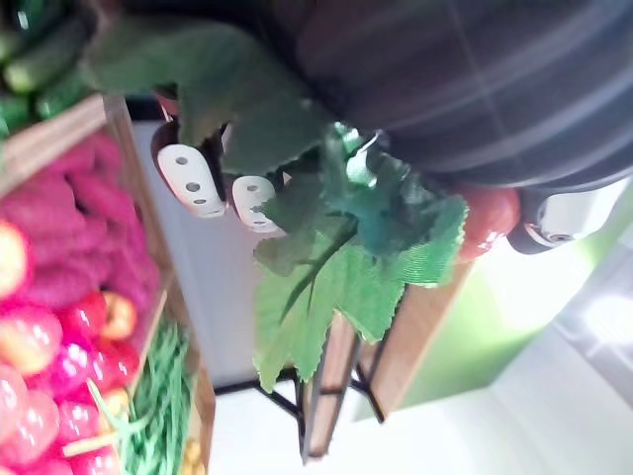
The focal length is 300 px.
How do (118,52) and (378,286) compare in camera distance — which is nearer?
(118,52)

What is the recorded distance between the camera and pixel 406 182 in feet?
0.287

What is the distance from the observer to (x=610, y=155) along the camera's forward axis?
71 millimetres

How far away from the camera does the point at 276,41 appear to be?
0.064 meters

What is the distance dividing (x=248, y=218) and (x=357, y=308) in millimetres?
58

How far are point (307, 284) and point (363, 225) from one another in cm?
2.7

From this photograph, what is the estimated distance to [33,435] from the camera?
278mm

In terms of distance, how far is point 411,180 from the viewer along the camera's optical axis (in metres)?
0.087

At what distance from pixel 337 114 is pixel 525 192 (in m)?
0.067

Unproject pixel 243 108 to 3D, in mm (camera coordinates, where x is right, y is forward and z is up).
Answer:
(-20, 75, 35)

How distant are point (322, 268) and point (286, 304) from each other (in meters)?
0.020

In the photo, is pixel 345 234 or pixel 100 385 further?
pixel 100 385

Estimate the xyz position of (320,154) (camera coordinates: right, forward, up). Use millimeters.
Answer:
(-1, 81, 25)

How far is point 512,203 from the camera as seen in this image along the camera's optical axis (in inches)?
3.93

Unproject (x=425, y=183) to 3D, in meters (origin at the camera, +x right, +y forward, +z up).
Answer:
(0.029, 0.086, 0.018)

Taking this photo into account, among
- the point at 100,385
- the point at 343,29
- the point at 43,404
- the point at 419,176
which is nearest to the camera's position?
the point at 343,29

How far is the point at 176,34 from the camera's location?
6.1cm

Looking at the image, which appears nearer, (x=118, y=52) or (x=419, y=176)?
(x=118, y=52)

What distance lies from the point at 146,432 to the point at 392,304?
62.7 centimetres

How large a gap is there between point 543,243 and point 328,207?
0.283ft

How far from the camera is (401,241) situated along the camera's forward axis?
8.5cm

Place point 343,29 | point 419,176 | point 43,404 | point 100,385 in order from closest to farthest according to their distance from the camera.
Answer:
point 343,29
point 419,176
point 43,404
point 100,385

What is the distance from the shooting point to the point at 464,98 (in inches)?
2.40
